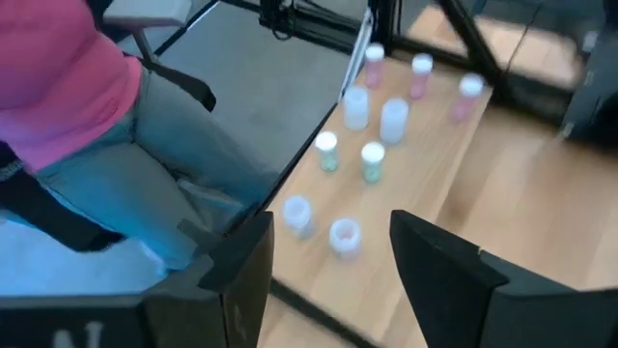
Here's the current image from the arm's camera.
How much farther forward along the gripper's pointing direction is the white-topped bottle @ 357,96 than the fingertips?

Roughly 33.6 centimetres.

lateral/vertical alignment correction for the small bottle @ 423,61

14.5 centimetres right and 5.0 centimetres up, then it's aligned.

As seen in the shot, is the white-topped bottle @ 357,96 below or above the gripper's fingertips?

The white-topped bottle @ 357,96 appears above the gripper's fingertips in the shot.

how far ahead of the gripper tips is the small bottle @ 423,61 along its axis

Close to 35.8 centimetres.

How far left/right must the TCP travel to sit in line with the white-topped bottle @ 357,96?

5.3 centimetres right to line up with the white-topped bottle @ 357,96.

